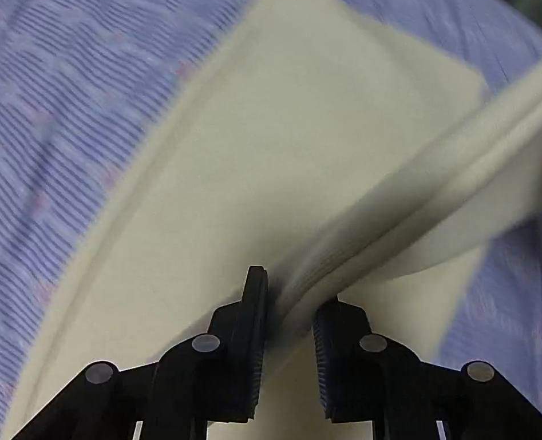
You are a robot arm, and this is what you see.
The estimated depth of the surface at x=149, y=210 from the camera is 24.7 cm.
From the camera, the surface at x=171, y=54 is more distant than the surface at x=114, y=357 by 5.0 cm.
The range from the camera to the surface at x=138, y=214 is 24.6 cm.
